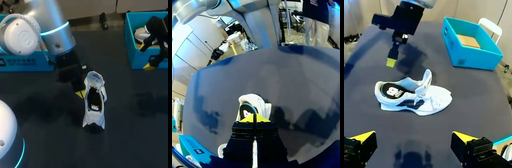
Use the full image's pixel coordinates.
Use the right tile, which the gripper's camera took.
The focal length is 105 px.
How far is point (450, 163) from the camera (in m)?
0.320
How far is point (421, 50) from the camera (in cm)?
57.8
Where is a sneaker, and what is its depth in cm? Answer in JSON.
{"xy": [414, 99], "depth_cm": 34.9}
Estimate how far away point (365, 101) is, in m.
0.432
